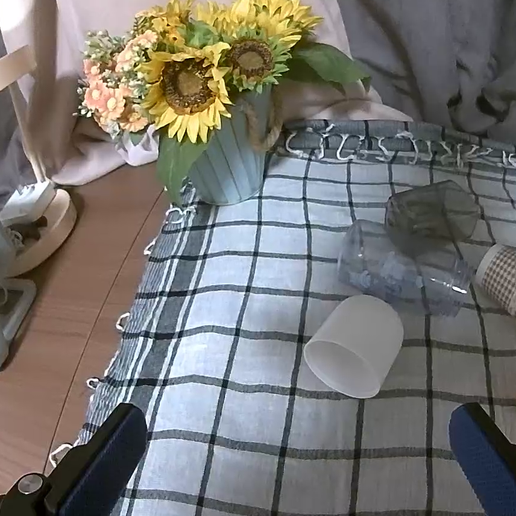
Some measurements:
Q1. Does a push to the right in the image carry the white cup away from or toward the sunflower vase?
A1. Away from.

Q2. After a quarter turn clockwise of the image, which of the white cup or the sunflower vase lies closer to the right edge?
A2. The sunflower vase.

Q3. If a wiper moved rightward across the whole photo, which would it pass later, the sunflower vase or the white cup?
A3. The white cup.

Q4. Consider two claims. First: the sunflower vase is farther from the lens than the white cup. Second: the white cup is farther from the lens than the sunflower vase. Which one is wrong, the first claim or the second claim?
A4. The second claim.

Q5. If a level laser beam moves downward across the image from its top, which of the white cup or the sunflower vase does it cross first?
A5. The sunflower vase.

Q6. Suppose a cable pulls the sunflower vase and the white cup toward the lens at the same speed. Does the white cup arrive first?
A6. Yes.

